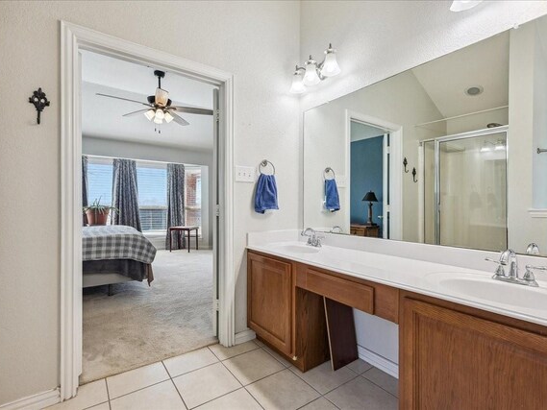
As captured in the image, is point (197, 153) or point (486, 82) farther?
point (197, 153)

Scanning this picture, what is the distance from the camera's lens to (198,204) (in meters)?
7.03

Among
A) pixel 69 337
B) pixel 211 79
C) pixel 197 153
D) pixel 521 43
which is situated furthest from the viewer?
pixel 197 153

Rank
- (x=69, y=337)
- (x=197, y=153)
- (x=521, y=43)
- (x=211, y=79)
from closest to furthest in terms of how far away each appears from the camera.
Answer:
(x=521, y=43)
(x=69, y=337)
(x=211, y=79)
(x=197, y=153)

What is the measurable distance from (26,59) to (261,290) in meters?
1.90

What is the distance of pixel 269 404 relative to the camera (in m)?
1.51

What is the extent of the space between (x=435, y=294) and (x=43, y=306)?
1.91 metres

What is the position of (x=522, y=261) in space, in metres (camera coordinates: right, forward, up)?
(1.12, 1.25, -0.26)

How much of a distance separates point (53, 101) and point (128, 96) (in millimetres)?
2693

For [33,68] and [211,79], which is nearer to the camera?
[33,68]

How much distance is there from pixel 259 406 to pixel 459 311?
1.14 meters

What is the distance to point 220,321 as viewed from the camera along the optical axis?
7.17 feet

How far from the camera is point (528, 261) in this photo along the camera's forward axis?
48.7 inches

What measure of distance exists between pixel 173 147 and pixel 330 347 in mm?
5760

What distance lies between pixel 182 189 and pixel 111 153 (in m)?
1.64

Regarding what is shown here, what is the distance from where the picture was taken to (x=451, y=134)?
1567 millimetres

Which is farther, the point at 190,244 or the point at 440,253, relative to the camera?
the point at 190,244

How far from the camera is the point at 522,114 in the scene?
1.29m

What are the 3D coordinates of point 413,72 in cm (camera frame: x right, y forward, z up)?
(85, 170, 81)

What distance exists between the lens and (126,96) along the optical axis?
154 inches

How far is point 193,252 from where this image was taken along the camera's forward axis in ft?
20.8

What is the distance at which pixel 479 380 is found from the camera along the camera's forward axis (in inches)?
37.0

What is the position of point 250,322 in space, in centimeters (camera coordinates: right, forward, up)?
(-18, 218, -91)
